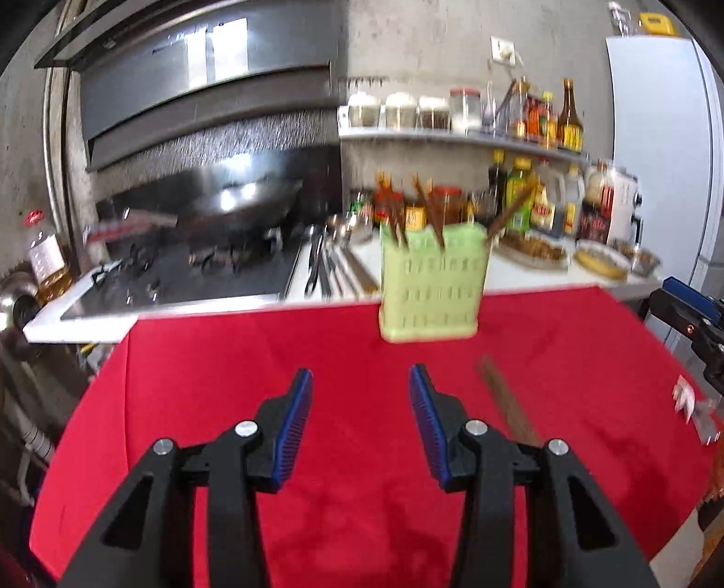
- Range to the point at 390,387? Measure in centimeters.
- ~30.9cm.
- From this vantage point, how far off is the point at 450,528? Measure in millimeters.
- ~163mm.
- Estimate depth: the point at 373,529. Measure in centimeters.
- ~17.0cm.
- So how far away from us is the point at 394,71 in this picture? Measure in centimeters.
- ~62.5cm.
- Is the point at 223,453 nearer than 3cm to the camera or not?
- Nope.
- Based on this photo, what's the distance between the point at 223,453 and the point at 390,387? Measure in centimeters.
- ~26.5cm.
